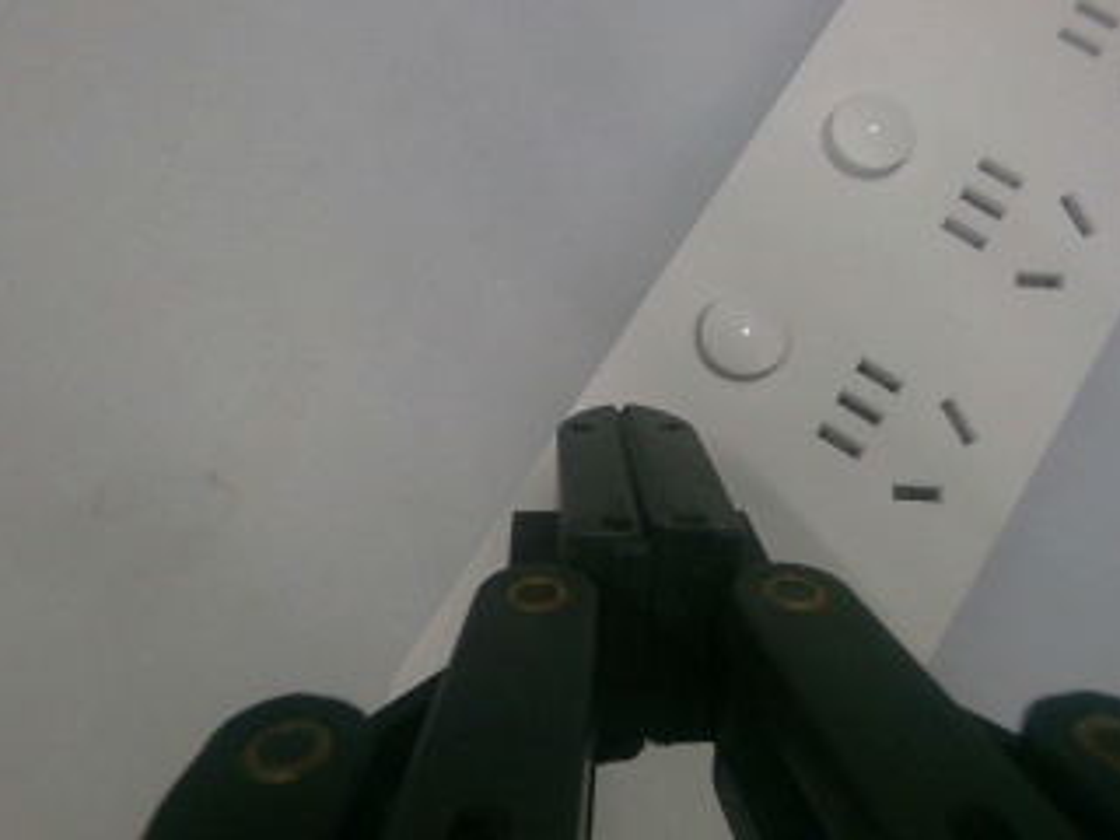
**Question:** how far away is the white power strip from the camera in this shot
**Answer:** Seen from the camera, the white power strip lies at a depth of 124 millimeters.

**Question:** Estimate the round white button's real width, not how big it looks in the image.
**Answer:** The physical width of the round white button comes out to 15 millimeters.

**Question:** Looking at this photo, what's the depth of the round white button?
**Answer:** Seen from the camera, the round white button lies at a depth of 123 millimeters.

